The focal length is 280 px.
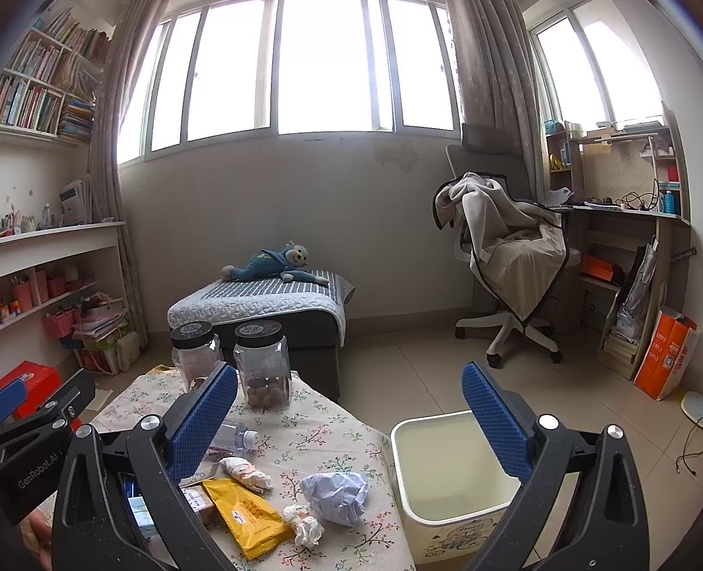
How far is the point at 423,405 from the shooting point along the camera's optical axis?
85.1 cm

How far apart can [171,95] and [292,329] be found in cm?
150.4

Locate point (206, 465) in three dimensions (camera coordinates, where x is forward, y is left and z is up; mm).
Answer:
(326, 230, -285)

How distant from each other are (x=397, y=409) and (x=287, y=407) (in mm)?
481

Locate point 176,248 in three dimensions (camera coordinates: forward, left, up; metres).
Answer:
(1.225, 0.906, 0.194)

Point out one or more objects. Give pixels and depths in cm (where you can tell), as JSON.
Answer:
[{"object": "cream bin", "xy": [445, 484], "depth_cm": 43.6}, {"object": "yellow wrapper", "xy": [248, 517]}, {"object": "draped office chair", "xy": [508, 264], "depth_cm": 86.0}, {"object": "paper ball", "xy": [338, 495], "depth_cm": 24.4}]

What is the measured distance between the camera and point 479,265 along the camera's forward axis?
0.90 m

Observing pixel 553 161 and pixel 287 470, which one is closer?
pixel 287 470

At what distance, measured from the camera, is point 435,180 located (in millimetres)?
1342

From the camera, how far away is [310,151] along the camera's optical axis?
1.23 m

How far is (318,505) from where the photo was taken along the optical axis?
24.2 centimetres

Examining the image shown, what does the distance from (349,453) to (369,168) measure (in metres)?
1.25

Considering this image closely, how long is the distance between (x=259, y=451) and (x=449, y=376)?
0.82 m

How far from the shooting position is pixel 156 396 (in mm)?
479

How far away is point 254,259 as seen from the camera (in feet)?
3.47

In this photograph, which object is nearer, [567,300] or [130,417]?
[130,417]

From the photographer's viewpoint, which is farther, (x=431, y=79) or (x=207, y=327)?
(x=431, y=79)

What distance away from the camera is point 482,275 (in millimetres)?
892
